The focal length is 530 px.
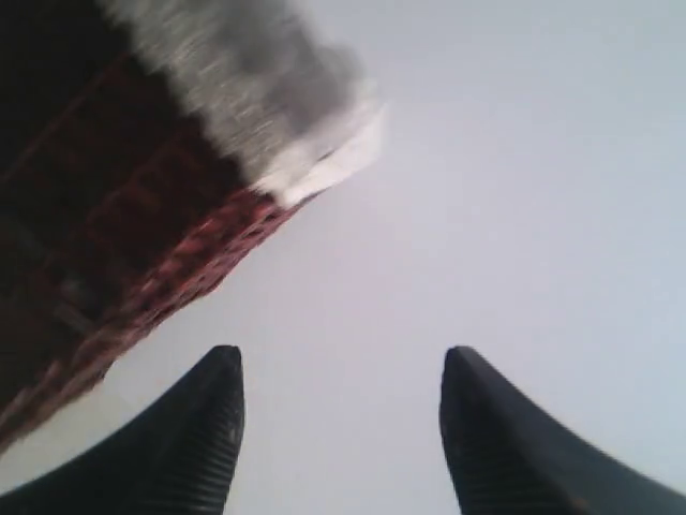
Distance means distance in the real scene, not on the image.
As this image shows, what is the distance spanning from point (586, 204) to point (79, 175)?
411 mm

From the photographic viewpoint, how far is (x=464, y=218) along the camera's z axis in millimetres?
479

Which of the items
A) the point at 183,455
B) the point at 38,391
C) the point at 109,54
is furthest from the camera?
the point at 38,391

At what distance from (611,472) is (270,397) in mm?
480

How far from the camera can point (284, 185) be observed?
0.794 ft

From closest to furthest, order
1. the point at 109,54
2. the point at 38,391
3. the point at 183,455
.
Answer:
the point at 183,455 < the point at 109,54 < the point at 38,391

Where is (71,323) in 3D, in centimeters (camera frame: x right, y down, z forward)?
(-13.7, 4.4, 27.0)

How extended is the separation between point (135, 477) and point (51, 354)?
24.3cm

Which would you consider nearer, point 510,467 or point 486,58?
point 510,467

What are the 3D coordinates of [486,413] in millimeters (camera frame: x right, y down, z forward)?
(25, 30, 90)

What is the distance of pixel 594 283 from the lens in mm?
480

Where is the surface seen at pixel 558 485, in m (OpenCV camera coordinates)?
(0.027, 0.031, 0.067)

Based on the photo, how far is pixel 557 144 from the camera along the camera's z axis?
18.55 inches

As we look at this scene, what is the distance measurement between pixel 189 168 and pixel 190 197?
1.4 cm

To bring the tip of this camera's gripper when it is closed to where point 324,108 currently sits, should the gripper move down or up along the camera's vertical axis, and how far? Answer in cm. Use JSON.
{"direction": "up", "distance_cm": 8.5}

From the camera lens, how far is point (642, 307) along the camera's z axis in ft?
1.58

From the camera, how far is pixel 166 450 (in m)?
0.07

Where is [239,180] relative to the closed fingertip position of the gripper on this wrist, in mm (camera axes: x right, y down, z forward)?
(-45, -57, 116)

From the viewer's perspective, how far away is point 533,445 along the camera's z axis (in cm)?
7.7

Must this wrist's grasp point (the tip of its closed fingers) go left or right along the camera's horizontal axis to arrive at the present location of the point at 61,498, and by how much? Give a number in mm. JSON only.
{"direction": "left", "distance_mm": 32}

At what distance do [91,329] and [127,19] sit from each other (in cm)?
15.1

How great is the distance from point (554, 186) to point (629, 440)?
0.814ft

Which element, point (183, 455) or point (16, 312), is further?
point (16, 312)

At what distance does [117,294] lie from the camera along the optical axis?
0.27 meters

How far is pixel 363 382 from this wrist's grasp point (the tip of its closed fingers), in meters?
0.41

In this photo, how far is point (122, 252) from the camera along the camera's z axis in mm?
256
